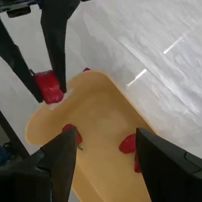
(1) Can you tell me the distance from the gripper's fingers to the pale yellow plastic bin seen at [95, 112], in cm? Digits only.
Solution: 20.5
